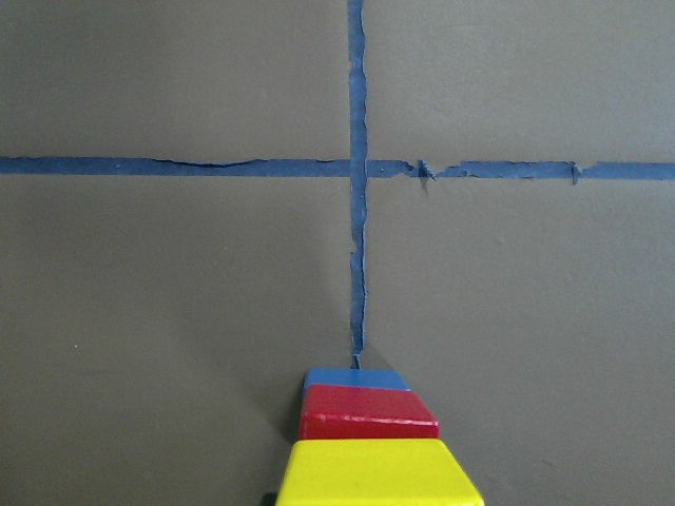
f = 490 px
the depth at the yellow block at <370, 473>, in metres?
0.147 metres

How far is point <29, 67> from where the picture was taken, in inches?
11.0 inches

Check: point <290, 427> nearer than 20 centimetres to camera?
no

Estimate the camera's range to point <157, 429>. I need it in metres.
0.271 metres

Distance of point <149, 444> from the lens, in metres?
0.270 metres

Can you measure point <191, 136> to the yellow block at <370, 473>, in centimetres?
21.0 centimetres

